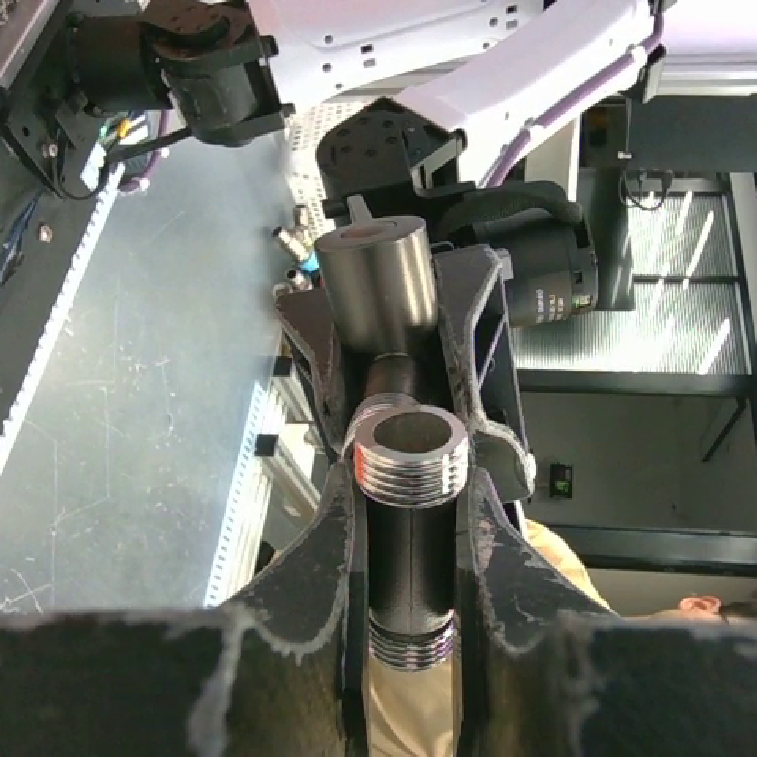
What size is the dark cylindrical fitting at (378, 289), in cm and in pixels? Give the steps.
Physical span ≈ 3.5 cm
Edge pixels: (367, 221), (390, 352)
Apparent span = √((390 - 367)² + (352 - 221)²) = 133 px
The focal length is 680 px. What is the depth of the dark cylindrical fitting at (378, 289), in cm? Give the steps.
Distance from the camera = focal length × physical span / apparent span = 680 × 3.5 / 133 = 17.9 cm
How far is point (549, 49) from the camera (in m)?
0.396
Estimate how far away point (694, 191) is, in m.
4.627
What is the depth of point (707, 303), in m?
4.406
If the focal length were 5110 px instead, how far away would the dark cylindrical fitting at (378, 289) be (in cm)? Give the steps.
Distance from the camera = focal length × physical span / apparent span = 5110 × 3.5 / 133 = 134.5 cm
